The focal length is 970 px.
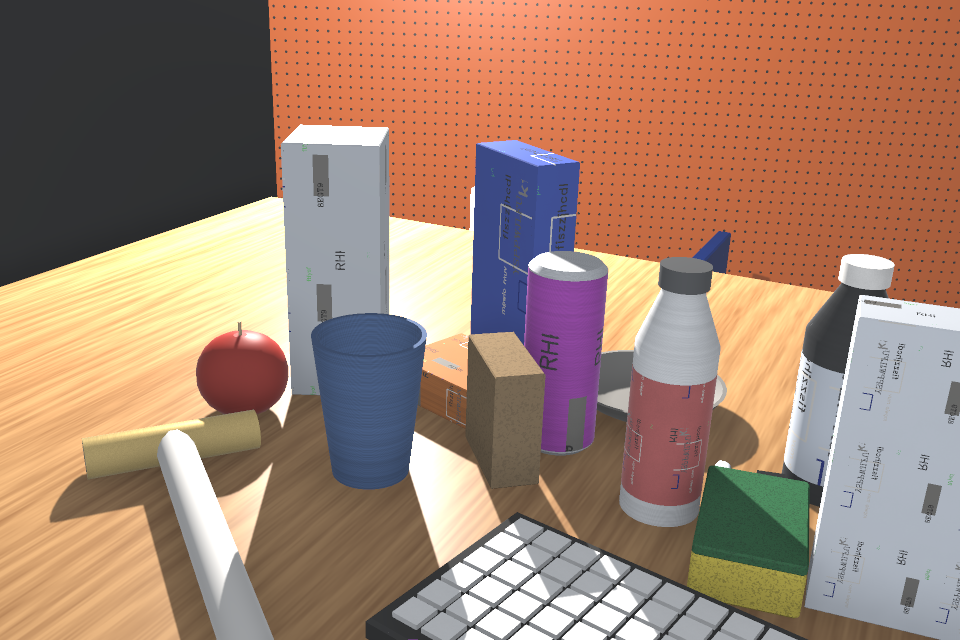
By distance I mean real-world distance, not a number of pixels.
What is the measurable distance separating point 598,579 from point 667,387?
0.118 meters

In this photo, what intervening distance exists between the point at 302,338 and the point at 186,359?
132 mm

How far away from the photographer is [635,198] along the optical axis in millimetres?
2875

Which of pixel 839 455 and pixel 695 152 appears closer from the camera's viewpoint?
pixel 839 455

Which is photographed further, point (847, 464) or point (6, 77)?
point (6, 77)

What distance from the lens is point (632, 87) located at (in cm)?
275.9

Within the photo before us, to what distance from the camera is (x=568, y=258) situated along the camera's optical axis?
0.648 meters

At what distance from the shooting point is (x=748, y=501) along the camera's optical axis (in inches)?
22.04

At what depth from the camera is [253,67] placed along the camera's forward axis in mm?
1220

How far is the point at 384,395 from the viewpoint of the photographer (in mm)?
592

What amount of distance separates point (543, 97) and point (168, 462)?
2333 millimetres

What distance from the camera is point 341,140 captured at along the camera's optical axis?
68.9 cm

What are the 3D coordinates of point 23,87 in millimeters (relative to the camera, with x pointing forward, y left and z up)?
(927, 436, 222)

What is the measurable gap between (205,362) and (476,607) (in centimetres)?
29.7

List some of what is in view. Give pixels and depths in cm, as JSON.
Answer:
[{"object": "sponge", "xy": [752, 541], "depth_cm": 52.2}, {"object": "bottle", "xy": [671, 399], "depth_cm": 56.2}]

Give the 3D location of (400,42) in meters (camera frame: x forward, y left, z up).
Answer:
(2.759, 0.226, 0.789)

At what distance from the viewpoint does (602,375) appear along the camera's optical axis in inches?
30.49

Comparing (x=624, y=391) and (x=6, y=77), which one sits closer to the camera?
(x=624, y=391)
